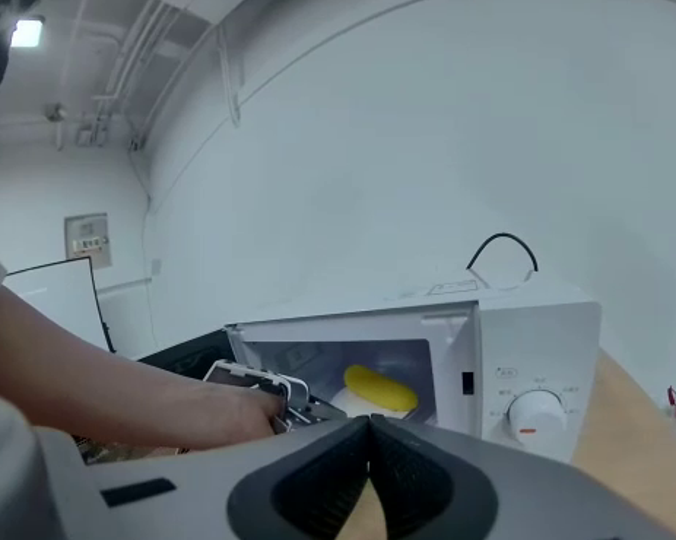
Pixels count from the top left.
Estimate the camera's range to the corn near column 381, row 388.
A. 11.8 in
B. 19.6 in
A.
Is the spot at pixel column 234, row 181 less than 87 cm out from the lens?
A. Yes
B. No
B.
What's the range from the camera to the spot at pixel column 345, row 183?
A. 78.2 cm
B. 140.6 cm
A.
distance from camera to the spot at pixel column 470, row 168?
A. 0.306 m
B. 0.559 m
B.
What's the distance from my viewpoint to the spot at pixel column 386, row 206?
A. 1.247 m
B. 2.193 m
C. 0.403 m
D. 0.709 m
D.
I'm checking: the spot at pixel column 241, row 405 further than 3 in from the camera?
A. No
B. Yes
B.
